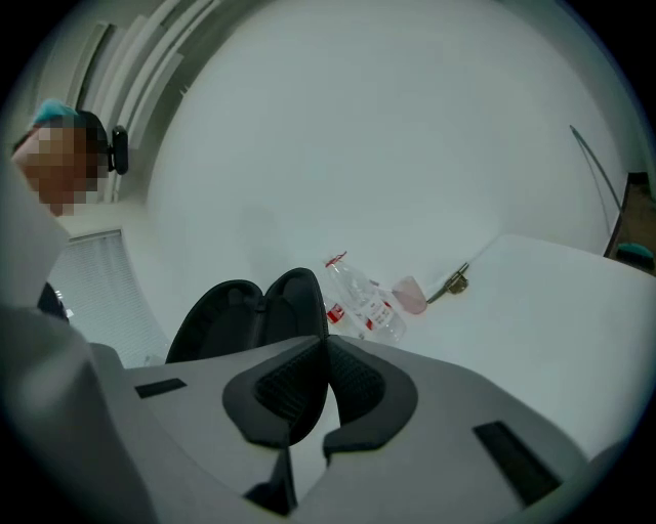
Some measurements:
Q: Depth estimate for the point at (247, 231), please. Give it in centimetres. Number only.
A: 59.4
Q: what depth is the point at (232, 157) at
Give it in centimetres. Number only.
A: 54.5
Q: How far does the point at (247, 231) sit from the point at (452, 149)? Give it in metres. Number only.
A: 0.785
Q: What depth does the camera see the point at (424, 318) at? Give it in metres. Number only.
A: 0.377
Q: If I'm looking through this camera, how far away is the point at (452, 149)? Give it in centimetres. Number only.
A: 32.7
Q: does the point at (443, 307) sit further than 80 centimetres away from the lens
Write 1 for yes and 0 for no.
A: 0
